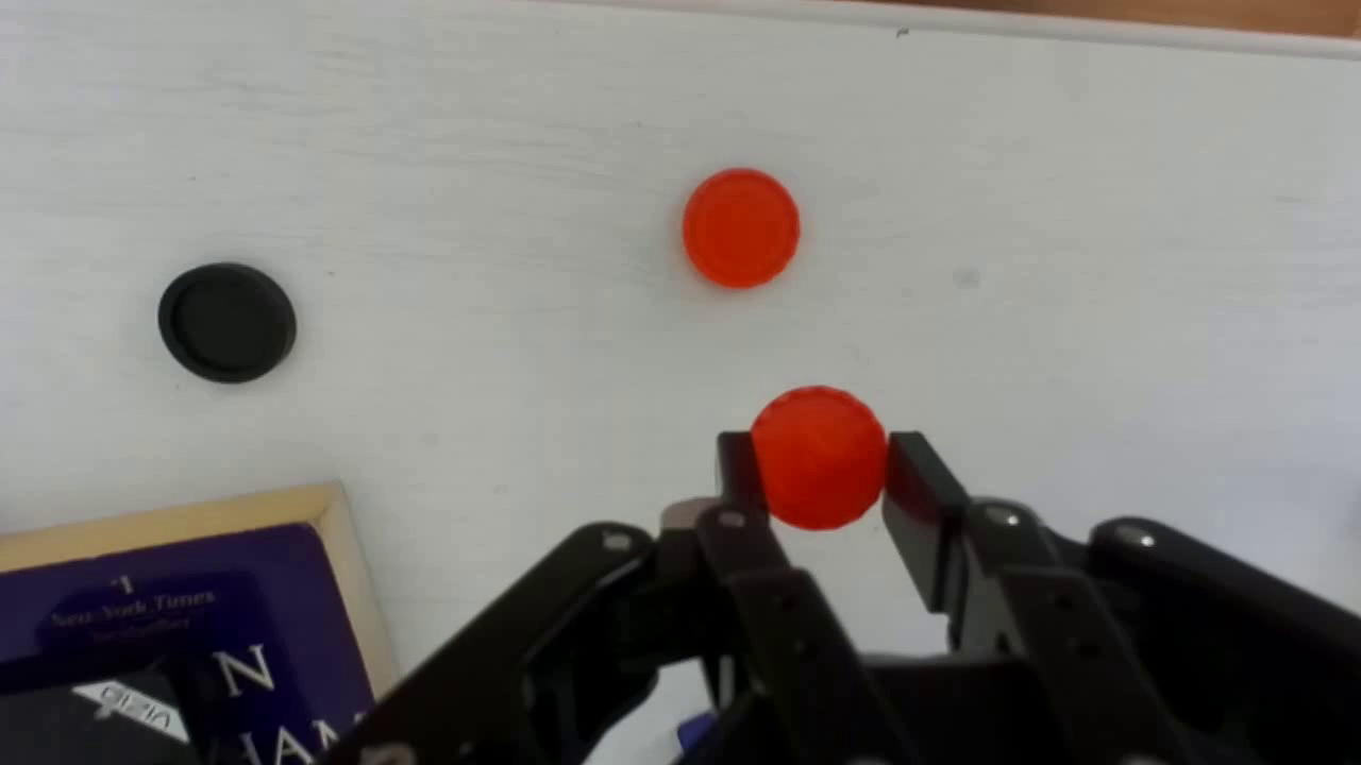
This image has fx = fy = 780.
Which way would a fan aimed from the book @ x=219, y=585 at the orange disc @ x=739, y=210 push the air, right or left as seen by the camera?

right

If I add a logo on one half, which half makes it overlap the book, right or left?

left

Which of the orange disc or the book sits with a smaller gap to the image's lower border?

the book

